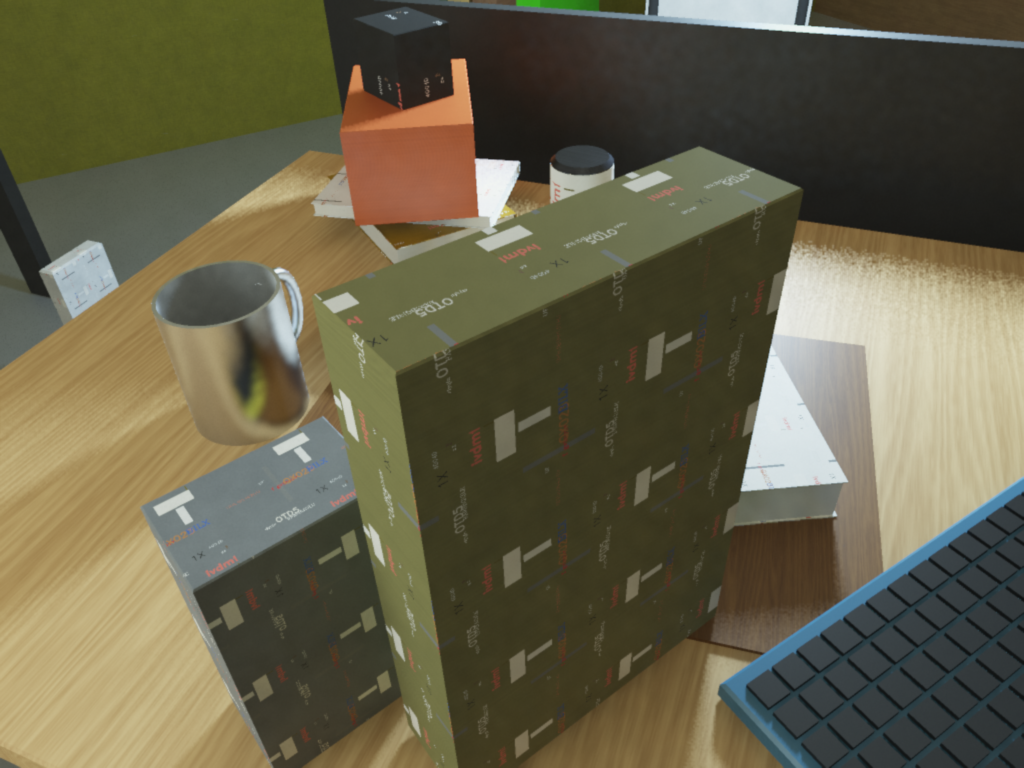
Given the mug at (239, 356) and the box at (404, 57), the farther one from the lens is the box.
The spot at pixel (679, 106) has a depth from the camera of 93.8 centimeters.
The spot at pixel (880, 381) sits 64.8 centimeters from the camera.
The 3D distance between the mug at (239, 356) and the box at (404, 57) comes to 34.5 centimeters.
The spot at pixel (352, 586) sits 37.7 centimeters from the camera.
